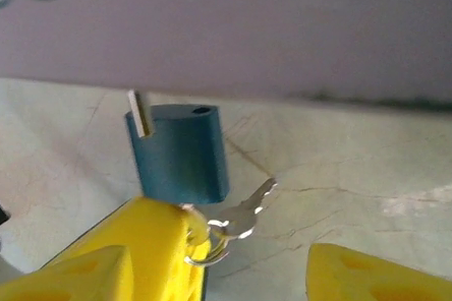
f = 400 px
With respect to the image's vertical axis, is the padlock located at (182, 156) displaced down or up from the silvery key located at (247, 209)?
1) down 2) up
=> 2
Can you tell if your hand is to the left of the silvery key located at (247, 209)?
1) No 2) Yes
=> 2
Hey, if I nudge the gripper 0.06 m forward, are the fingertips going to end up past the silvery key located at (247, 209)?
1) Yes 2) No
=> 1
